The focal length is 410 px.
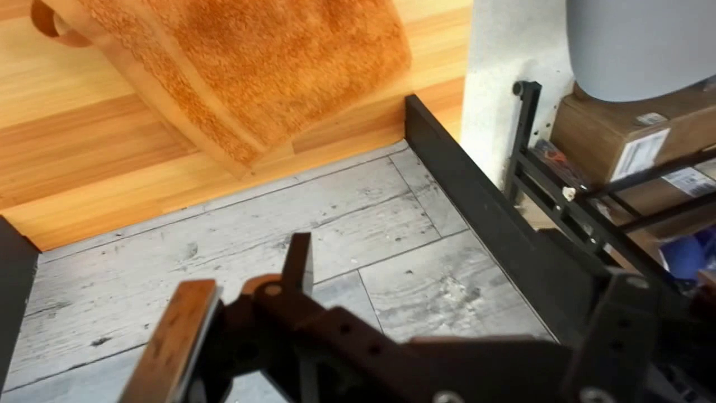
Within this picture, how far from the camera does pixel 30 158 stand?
0.285 m

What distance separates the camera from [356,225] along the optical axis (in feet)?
1.035

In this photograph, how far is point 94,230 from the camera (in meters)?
0.337

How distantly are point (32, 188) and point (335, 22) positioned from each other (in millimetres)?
250

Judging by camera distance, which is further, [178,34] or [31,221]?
[31,221]

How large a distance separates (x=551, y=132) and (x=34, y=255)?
1.097 m

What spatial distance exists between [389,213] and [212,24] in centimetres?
17.7

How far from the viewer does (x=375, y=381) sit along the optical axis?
74mm

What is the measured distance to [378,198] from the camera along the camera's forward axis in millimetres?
332

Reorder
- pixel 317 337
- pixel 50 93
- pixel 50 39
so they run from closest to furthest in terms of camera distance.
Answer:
1. pixel 317 337
2. pixel 50 39
3. pixel 50 93

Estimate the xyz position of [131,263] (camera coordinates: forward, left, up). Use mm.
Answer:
(317, 175, -48)

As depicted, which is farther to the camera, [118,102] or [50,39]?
[118,102]

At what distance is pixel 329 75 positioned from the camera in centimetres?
30.6

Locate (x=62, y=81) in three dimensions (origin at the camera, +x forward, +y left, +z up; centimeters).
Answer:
(25.9, 18.5, 7.5)

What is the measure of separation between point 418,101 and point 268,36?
0.441 ft

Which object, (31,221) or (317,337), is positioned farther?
(31,221)

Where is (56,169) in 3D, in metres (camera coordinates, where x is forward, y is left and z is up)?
(0.296, 0.216, 0.023)

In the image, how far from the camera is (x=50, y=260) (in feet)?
1.087

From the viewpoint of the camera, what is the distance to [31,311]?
29.9 centimetres

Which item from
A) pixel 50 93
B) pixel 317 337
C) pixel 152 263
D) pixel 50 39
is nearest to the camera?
pixel 317 337

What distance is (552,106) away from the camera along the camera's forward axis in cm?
103.3

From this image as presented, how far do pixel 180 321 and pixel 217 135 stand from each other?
0.224 meters

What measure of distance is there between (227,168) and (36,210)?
0.146 meters
